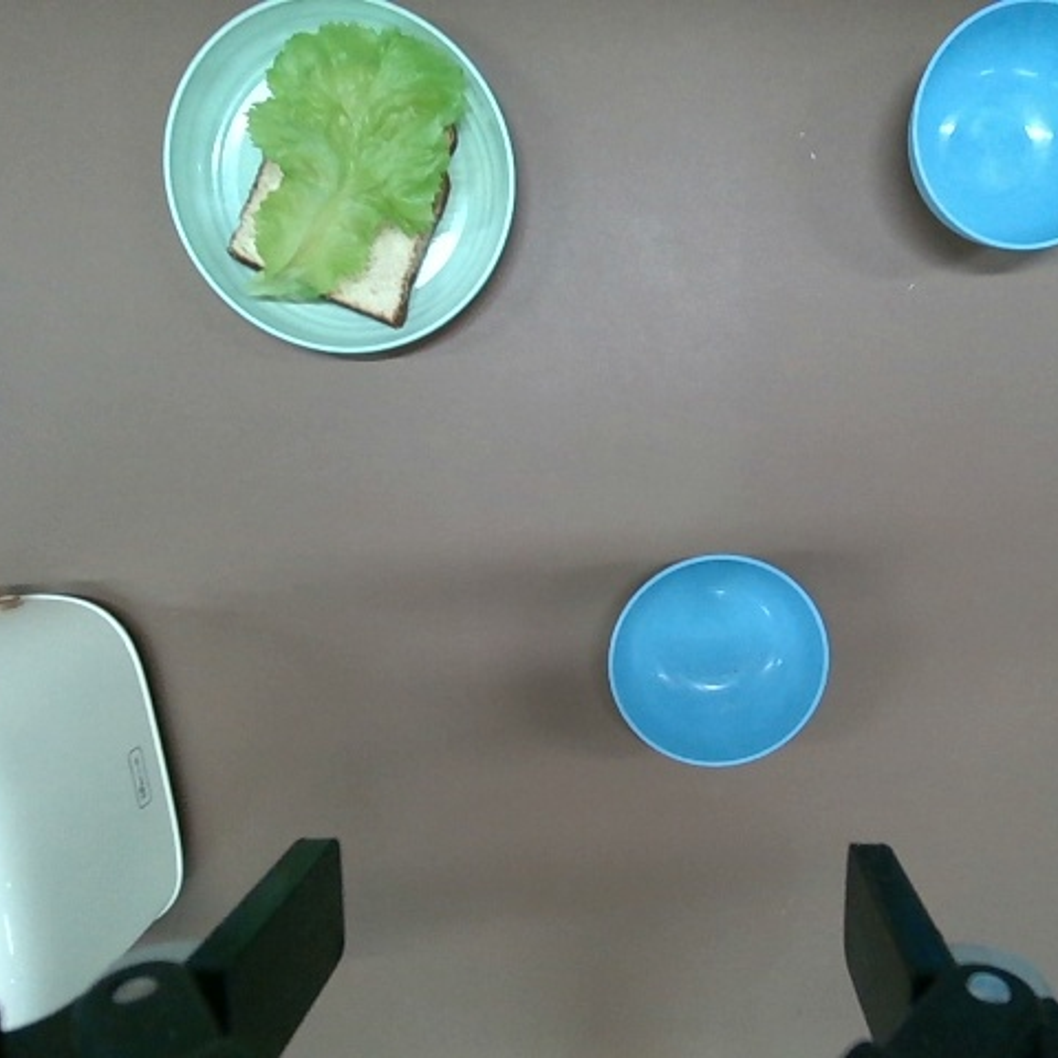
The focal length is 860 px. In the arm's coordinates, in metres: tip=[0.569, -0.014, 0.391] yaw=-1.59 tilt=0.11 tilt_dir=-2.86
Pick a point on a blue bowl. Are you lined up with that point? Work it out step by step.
Blue bowl: at (717, 660)
Spot straight below the gripper: (615, 516)
Error right in the image ~ 0.065 m
Error up in the image ~ -0.097 m
Image right, in the arm's axes = (cos(yaw), sin(yaw)) = (cos(-1.59), sin(-1.59)) = (-0.019, -1.000)
Image up, in the arm's axes = (-sin(yaw), cos(yaw)) = (1.000, -0.019)
Move = error right * image right + error up * image up = 0.065 * (-0.019, -1.000) + (-0.097) * (1.000, -0.019) = (-0.098, -0.063) m
Target = tip + move = (0.569, -0.014) + (-0.098, -0.063) = (0.471, -0.077) m
Distance to move = sqrt((-0.098)**2 + (-0.063)**2) = 0.117 m
Lined up (within 0.02 m)? 0.117 >= 0.02, so no
